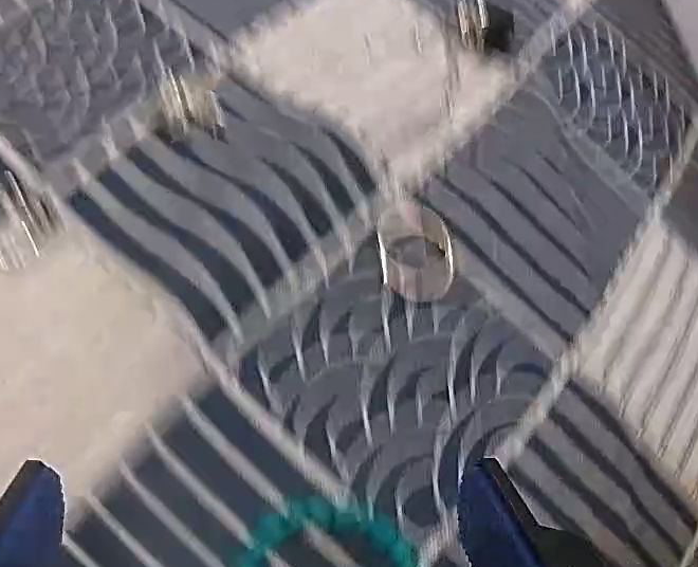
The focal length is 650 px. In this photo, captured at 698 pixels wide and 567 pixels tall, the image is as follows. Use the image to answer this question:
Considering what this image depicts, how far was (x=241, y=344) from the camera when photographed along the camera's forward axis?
16.4 cm

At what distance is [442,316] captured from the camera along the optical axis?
181mm

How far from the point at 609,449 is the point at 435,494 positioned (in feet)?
0.190

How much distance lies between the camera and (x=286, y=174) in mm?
188

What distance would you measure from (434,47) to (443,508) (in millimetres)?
157

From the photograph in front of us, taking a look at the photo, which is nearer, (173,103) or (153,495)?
(153,495)

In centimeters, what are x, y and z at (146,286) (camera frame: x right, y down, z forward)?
(-5.3, 0.1, 16.4)

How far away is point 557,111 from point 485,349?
10.1cm

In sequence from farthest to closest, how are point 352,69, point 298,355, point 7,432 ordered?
1. point 352,69
2. point 298,355
3. point 7,432

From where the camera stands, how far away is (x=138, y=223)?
17.1 centimetres

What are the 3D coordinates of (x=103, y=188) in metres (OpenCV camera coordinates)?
(-0.068, -0.027, 0.172)

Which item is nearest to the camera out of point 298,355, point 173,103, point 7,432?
point 7,432

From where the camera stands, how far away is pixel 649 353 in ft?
0.639

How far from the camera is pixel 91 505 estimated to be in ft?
0.456

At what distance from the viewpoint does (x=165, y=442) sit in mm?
150

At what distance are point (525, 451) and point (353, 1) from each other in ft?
0.543

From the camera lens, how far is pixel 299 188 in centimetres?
18.7

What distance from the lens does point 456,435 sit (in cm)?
16.9

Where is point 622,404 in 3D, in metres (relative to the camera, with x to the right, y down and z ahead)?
(0.084, 0.036, 0.185)

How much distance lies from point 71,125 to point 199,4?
6.7 centimetres

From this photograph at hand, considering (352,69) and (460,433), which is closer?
(460,433)

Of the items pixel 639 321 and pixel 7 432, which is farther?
pixel 639 321

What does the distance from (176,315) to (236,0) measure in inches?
4.74
